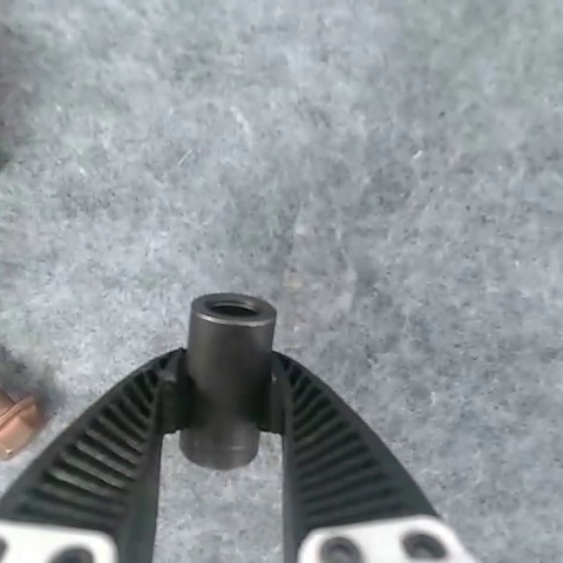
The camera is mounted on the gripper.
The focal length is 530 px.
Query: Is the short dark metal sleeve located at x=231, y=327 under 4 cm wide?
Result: yes
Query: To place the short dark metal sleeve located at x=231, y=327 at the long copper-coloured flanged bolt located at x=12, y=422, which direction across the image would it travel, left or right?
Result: left
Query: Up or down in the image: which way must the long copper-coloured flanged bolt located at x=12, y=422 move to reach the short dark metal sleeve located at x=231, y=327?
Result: up
